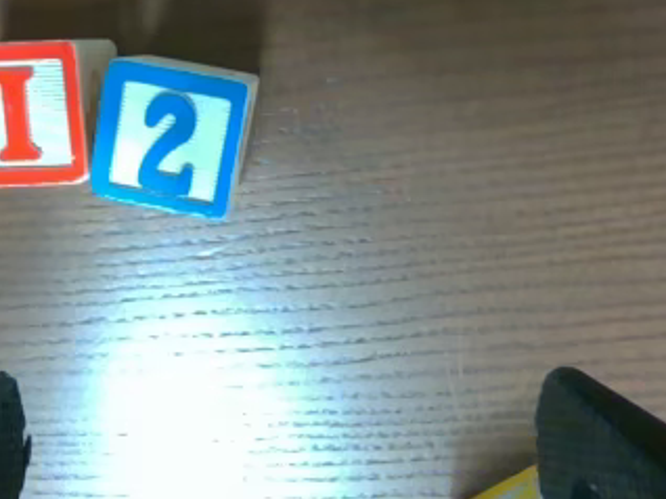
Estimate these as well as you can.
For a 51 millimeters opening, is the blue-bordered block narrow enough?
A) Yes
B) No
A
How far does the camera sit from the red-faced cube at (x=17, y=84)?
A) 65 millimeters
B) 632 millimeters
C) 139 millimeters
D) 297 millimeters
C
